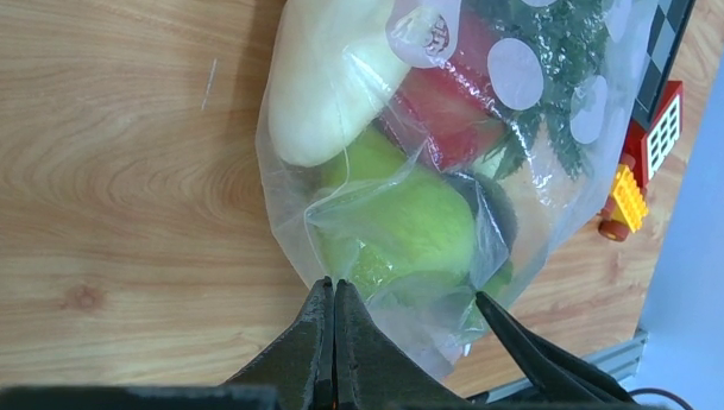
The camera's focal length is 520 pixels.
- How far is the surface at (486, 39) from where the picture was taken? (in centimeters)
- 19.1cm
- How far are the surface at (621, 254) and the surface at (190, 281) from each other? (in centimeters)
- 55.7cm
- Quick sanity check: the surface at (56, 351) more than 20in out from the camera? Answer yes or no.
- no
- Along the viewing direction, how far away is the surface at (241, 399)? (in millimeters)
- 33mm
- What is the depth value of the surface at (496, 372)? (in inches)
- 18.8in
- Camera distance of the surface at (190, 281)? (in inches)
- 9.3in
